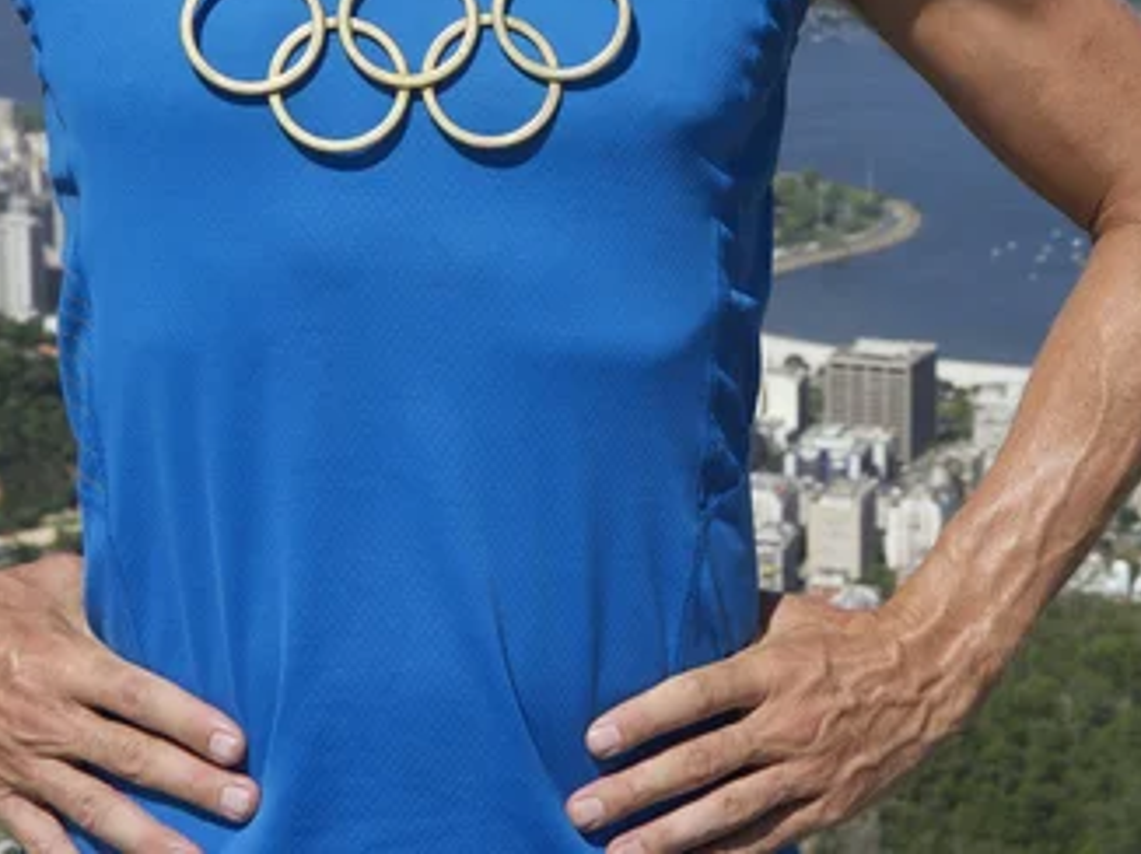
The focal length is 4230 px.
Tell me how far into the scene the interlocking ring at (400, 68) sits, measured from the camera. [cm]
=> The camera is 203.2 centimeters from the interlocking ring at (400, 68).
